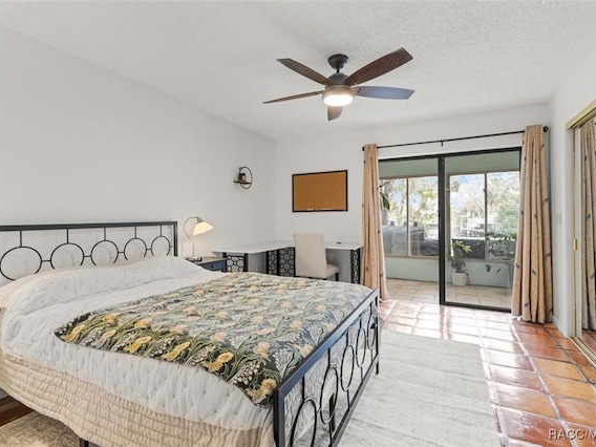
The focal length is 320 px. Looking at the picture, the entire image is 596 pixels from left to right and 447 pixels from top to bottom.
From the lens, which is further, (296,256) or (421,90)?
(296,256)

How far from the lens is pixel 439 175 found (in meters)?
4.51

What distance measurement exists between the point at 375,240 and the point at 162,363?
3788mm

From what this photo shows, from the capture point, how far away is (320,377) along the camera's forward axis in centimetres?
155

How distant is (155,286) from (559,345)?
145 inches

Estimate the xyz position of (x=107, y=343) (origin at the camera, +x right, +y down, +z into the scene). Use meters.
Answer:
(-0.88, 0.55, 1.44)

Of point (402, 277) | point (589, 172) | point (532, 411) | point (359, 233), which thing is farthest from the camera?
point (402, 277)

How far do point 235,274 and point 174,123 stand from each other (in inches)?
75.1

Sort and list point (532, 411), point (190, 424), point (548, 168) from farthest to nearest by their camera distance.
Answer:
1. point (548, 168)
2. point (532, 411)
3. point (190, 424)

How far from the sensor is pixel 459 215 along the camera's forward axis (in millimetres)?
4477

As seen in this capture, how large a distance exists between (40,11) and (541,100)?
4.83 m

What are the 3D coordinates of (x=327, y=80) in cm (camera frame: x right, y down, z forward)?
(23, -112, 249)

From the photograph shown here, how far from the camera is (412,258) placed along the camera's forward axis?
18.9ft

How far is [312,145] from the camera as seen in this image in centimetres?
534

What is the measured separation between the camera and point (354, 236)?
5.06 m

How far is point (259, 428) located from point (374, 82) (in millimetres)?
3072

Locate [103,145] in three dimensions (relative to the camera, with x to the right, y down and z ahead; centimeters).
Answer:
(-176, -71, 283)

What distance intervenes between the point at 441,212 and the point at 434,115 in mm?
1312

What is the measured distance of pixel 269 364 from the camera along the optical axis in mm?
1180

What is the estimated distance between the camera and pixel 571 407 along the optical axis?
2.08 m

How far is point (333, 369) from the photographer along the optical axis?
5.69ft

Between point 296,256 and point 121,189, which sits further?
point 296,256

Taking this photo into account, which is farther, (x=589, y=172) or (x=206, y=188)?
(x=206, y=188)
